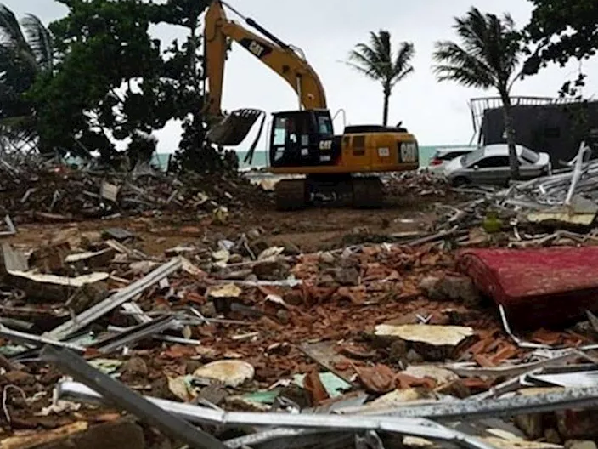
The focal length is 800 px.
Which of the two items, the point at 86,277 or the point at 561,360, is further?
the point at 86,277

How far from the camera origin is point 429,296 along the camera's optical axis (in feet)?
21.5

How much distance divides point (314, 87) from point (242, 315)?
1153 centimetres

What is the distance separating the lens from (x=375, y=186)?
55.3 feet

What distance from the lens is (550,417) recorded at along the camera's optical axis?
3.49m

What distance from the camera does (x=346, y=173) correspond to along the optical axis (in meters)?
16.5

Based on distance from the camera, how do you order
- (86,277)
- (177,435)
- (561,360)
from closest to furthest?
(177,435), (561,360), (86,277)

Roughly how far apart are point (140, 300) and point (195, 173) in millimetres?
14141

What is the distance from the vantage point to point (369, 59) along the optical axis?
120 feet

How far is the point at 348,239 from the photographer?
11.1 meters

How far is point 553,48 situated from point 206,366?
14.8 metres

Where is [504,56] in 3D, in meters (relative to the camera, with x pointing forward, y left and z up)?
(23.86, -6.05, 4.94)

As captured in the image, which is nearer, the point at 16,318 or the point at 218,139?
the point at 16,318

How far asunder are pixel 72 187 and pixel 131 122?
18.8ft

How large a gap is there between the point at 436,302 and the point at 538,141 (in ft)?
73.1

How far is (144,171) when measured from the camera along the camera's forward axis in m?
19.2

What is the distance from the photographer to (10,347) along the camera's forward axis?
5.13 meters

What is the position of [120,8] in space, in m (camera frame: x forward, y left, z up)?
(20.73, 4.69, 5.67)

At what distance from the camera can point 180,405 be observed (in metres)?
3.17

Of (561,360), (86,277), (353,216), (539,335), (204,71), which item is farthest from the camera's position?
(204,71)

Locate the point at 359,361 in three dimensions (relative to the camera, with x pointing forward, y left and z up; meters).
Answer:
(5.09, -0.38, -0.86)

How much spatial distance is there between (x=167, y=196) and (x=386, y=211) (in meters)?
4.59

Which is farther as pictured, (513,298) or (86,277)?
(86,277)
